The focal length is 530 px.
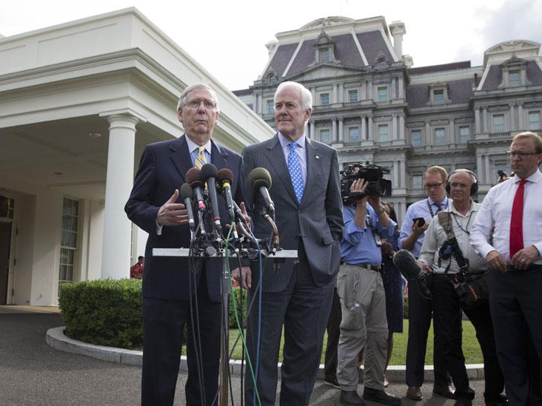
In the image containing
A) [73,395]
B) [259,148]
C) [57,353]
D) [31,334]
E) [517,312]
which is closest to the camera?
[259,148]

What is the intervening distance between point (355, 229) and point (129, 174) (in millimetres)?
6100

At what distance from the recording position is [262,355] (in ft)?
9.55

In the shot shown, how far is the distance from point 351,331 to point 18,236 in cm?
1517

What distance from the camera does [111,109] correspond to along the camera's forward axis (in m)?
9.94

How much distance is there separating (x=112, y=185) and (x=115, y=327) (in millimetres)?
3381

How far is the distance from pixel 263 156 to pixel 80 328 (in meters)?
5.40

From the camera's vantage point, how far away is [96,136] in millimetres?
11977

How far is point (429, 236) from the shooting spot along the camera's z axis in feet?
16.9

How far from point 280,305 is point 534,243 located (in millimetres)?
2049

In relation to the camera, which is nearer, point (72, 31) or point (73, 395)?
point (73, 395)

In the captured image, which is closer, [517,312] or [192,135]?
[192,135]

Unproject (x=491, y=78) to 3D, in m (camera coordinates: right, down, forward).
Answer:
(19.11, -10.89, 47.30)

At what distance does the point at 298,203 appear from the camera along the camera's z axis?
10.2ft

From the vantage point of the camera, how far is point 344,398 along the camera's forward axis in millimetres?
4583

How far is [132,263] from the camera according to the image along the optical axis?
55.5 feet

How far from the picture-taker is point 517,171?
4.14 meters

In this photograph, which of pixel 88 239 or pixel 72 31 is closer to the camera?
pixel 72 31

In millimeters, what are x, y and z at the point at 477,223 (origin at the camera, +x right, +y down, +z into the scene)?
(1645, 166, 4345)

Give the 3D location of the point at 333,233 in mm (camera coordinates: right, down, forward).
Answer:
(388, 189, 3333)

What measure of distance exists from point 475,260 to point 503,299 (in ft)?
2.90

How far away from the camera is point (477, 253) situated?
4685 millimetres

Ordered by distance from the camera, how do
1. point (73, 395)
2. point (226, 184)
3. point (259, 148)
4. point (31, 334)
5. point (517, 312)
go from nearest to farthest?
1. point (226, 184)
2. point (259, 148)
3. point (517, 312)
4. point (73, 395)
5. point (31, 334)
